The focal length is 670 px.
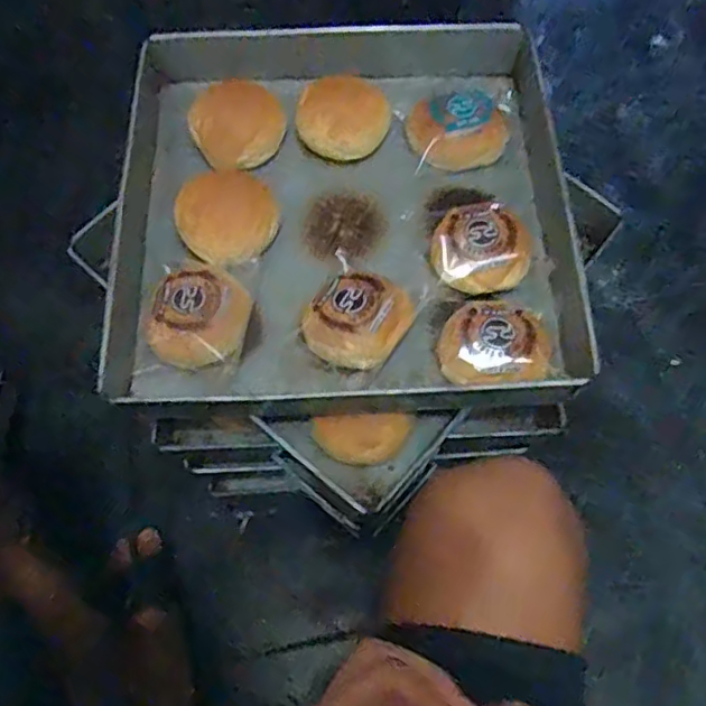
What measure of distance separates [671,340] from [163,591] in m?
0.827

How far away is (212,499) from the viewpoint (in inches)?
35.58

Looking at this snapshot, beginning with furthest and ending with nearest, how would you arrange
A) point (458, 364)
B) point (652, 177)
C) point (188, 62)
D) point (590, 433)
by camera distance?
point (652, 177) → point (590, 433) → point (188, 62) → point (458, 364)

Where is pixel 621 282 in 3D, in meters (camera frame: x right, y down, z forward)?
(0.427, -0.111, 1.066)

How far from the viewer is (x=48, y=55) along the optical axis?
72.3cm

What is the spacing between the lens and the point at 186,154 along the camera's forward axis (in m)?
0.680

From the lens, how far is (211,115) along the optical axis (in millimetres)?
670

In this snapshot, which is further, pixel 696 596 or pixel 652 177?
pixel 652 177

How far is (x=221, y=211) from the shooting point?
62.6cm

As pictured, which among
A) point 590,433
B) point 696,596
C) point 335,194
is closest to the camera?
point 335,194

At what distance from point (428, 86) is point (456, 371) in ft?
1.102

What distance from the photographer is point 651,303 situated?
3.448 feet

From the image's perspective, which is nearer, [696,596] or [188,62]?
[188,62]

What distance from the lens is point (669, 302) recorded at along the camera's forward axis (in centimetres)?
105.2

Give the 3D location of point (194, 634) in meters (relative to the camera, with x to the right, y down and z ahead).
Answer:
(-0.212, 0.377, 0.896)

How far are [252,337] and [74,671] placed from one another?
0.540 metres

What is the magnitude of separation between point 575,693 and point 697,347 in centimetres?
76.0

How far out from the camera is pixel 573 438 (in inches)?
39.44

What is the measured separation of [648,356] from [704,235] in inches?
10.36

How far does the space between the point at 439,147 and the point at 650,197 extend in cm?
64.5

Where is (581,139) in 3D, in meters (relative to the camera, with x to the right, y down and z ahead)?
(0.410, -0.383, 1.203)

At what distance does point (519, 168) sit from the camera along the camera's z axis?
2.303 ft
